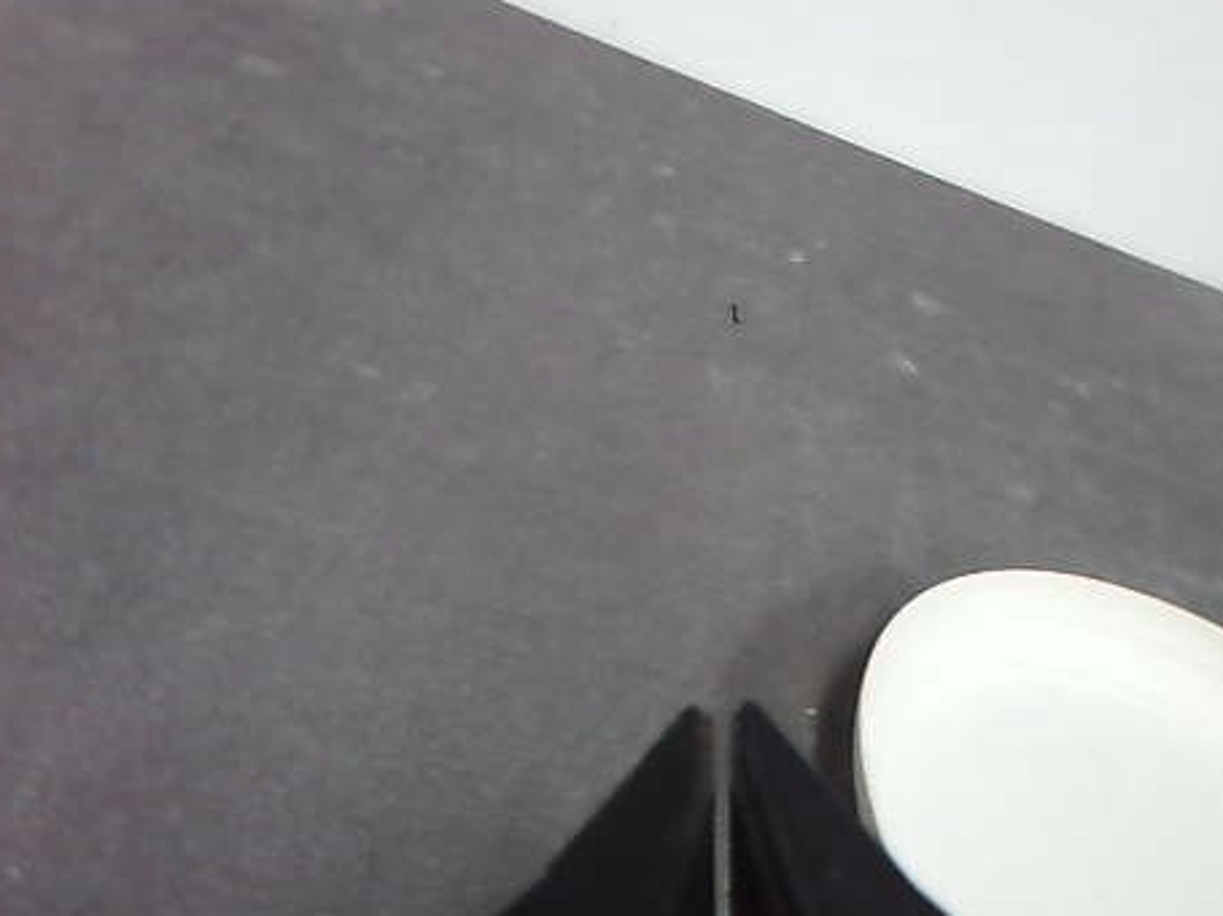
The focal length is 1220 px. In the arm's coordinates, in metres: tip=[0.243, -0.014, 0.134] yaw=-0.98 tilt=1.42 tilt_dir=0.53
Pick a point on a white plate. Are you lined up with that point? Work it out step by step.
White plate: at (1148, 812)
Going straight down, the gripper lands: below the picture
Gap right in the picture: about 0.168 m
Gap up in the picture: about 0.148 m
Picture right, in the arm's axes = (cos(yaw), sin(yaw)) = (cos(-0.98), sin(-0.98)) = (0.557, -0.830)
Picture up, in the arm's axes = (-sin(yaw), cos(yaw)) = (0.830, 0.557)
Move = gap right * picture right + gap up * picture up = 0.168 * (0.557, -0.830) + 0.148 * (0.830, 0.557) = (0.216, -0.057) m
Goal = tip + move = (0.243, -0.014) + (0.216, -0.057) = (0.459, -0.071) m
Distance to move = sqrt(0.216^2 + (-0.057)^2) = 0.223 m
Lined up (within 0.02 m)? 0.223 >= 0.02, so no
